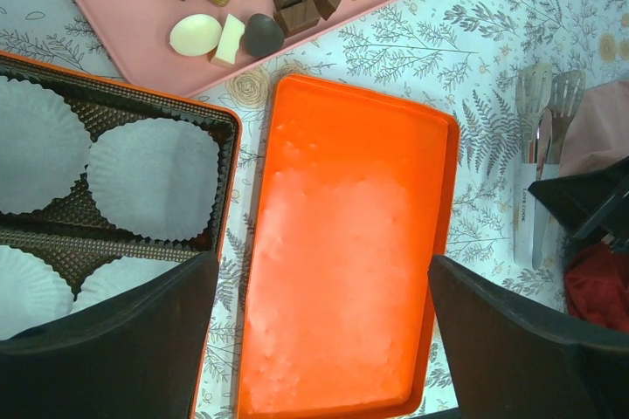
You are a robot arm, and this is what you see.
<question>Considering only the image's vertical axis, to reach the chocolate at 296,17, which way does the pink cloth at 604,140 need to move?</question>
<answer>up</answer>
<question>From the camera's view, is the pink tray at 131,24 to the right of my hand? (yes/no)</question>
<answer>no</answer>
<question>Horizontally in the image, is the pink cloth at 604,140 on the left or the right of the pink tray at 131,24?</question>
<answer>right</answer>
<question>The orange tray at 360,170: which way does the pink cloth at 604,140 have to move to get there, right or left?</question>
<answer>left</answer>
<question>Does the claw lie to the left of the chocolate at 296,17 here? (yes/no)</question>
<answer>no</answer>
